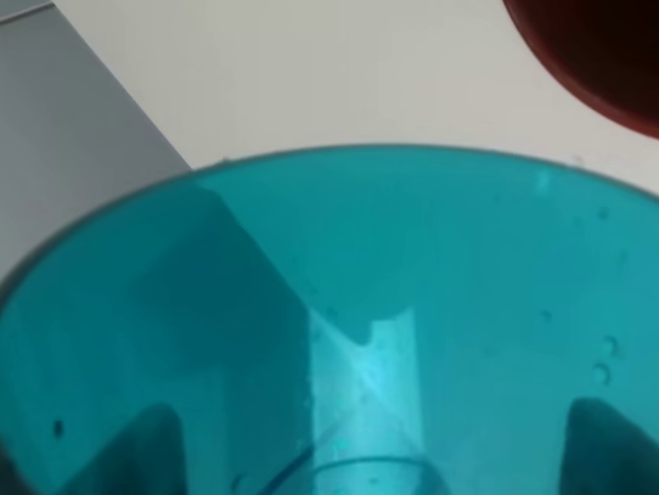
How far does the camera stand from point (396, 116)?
312 millimetres

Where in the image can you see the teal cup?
(351, 356)

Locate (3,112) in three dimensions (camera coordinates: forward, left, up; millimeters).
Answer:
(502, 219, 91)

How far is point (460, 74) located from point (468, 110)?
14mm

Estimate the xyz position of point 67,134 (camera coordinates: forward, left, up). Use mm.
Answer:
(515, 181, 78)

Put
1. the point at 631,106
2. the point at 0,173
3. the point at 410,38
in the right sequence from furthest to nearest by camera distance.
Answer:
the point at 0,173
the point at 410,38
the point at 631,106

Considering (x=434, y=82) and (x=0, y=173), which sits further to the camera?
(x=0, y=173)

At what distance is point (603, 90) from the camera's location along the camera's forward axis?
0.14 metres

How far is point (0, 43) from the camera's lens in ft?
1.69

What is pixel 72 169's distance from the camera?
1.670ft

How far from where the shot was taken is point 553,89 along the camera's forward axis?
24.7 centimetres

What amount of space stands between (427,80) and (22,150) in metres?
0.32

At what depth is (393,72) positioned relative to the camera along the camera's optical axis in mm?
300

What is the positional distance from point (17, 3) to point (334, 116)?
310 millimetres

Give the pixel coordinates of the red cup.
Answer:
(630, 51)

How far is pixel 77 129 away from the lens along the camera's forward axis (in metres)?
0.52

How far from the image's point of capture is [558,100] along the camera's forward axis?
0.25m

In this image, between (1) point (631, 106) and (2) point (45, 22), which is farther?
(2) point (45, 22)
